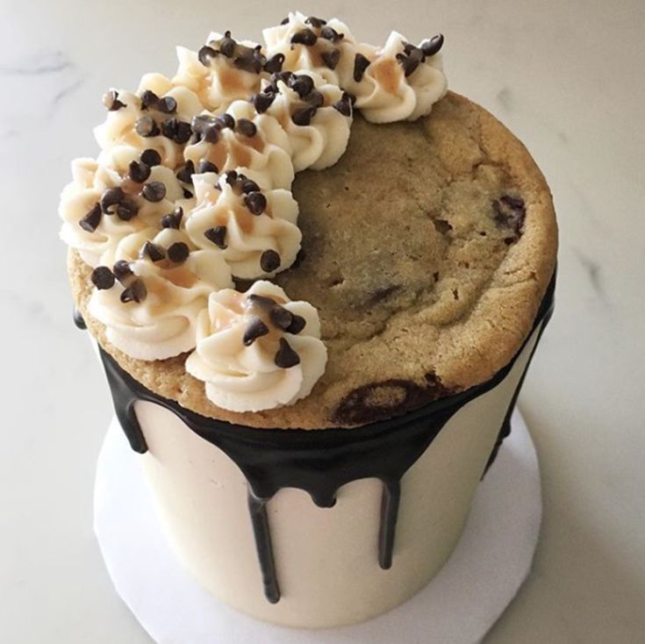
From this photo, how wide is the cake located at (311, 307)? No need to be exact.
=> 0.15 m
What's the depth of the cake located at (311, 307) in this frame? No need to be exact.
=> 0.44 m
